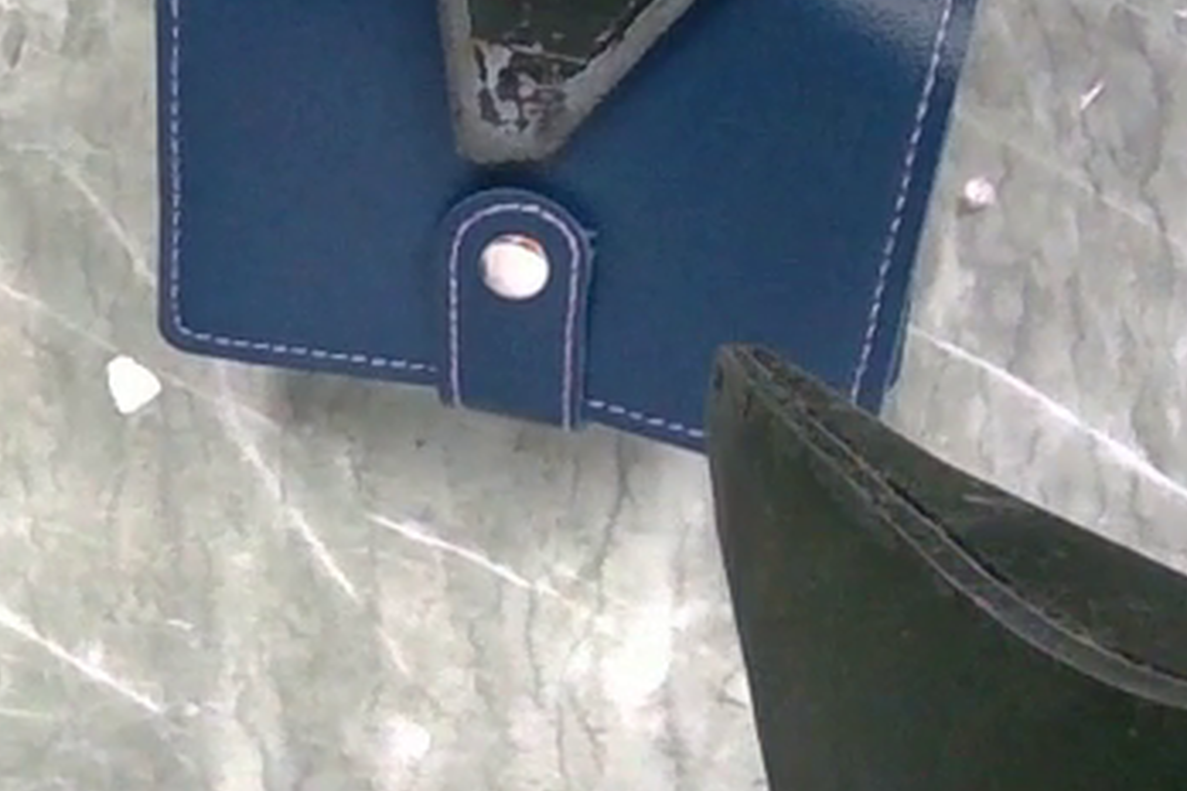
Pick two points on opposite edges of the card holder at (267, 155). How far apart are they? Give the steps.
True span ~ 10.3 cm
Opposite edges: (159, 133), (930, 200)
Apparent span = sqrt((930 - 159)**2 + (200 - 133)**2) = 774 px
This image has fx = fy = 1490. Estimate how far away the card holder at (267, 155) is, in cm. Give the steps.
Distance from the camera = focal length * true span / apparent span = 1490 * 10.3 / 774 = 19.8 cm
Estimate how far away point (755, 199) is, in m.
0.191
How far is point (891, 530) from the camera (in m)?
0.096
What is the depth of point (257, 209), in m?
0.209
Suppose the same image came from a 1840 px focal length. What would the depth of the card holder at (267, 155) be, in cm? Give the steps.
Distance from the camera = focal length * true span / apparent span = 1840 * 10.3 / 774 = 24.5 cm
